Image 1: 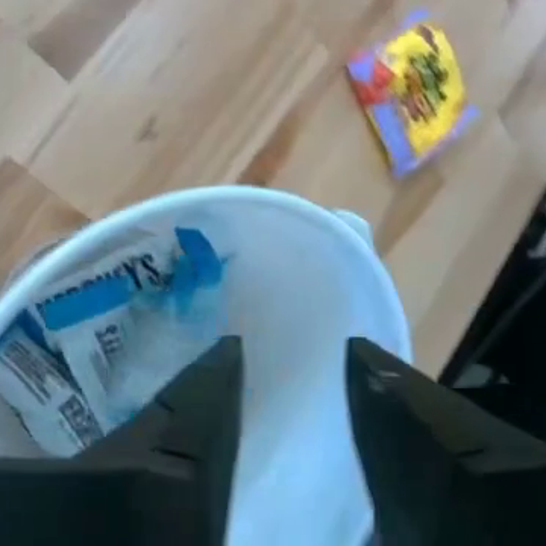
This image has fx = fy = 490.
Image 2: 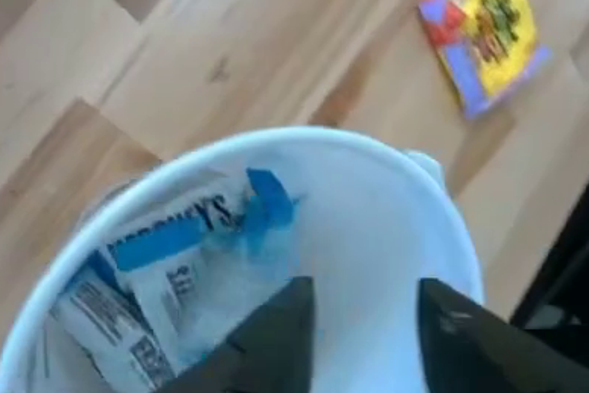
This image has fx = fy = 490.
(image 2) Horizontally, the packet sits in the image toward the right.
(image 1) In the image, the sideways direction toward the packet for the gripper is right.
